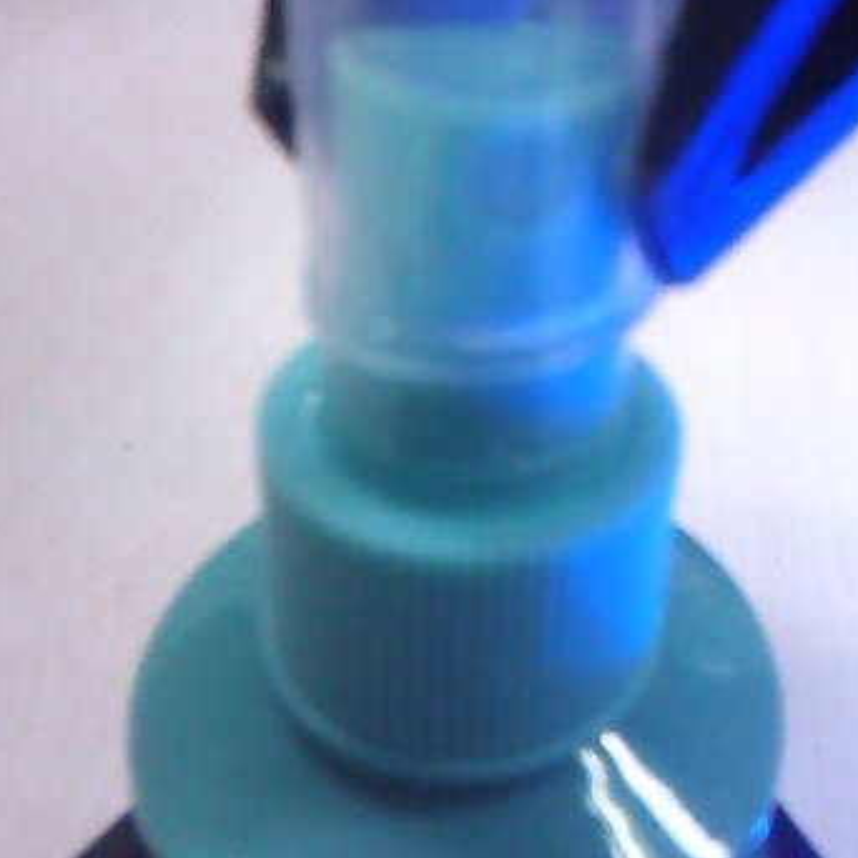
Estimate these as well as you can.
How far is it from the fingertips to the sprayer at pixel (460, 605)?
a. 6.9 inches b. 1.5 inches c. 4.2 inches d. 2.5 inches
b.

